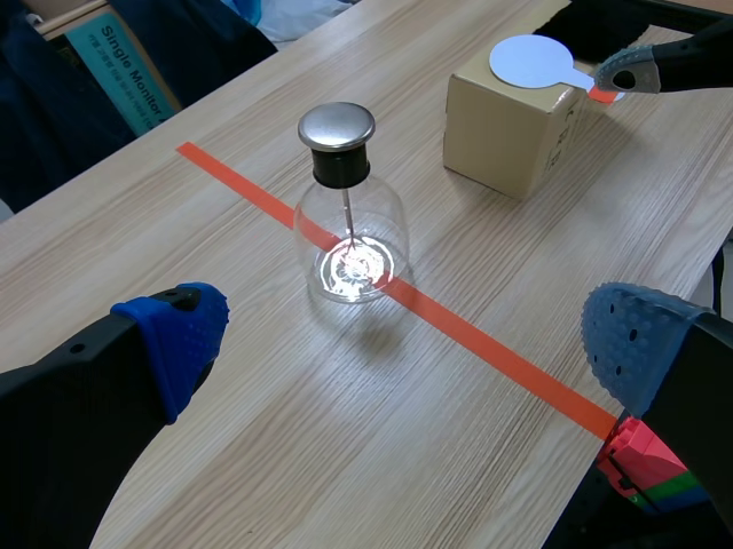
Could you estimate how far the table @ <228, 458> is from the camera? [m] 0.325 m
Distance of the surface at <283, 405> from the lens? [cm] 34.3 cm
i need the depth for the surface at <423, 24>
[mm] 642 mm
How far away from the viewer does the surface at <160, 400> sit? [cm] 8.8 cm
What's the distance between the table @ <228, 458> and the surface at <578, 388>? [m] 0.261 m
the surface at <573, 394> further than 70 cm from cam No
